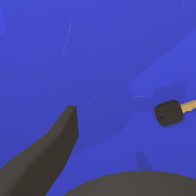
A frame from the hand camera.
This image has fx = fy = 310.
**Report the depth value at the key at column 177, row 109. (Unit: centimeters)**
22.9

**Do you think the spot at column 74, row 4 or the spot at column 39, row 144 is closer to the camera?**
spot at column 39, row 144

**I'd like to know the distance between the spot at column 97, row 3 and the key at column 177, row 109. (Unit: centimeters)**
9.8

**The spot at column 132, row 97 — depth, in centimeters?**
22.9

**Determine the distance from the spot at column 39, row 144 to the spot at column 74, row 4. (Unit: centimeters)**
9.6

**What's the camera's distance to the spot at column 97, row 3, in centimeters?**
19.0

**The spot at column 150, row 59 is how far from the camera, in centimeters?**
21.0

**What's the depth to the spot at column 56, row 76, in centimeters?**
22.1

